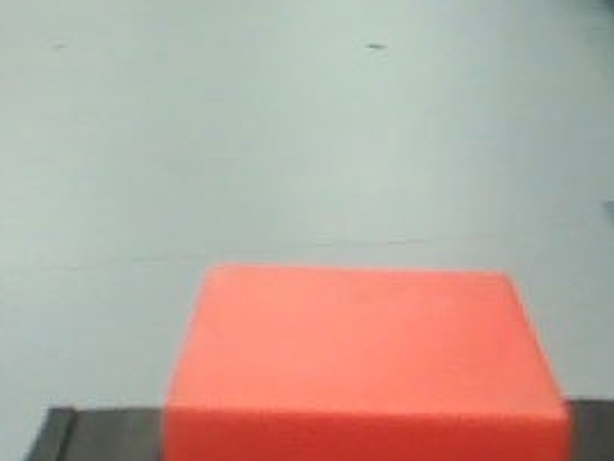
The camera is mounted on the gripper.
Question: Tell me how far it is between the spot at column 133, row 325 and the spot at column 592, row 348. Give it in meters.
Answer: They're about 0.670 meters apart.

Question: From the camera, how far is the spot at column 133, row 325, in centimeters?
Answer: 171.0 centimeters or so.

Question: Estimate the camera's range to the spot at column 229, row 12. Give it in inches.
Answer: It's about 103.5 inches away.

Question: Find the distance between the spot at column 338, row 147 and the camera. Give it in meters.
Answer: Maybe 2.078 meters.

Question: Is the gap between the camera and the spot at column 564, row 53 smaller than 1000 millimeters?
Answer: No.

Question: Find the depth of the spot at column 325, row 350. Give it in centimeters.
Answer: Roughly 10.6 centimeters.

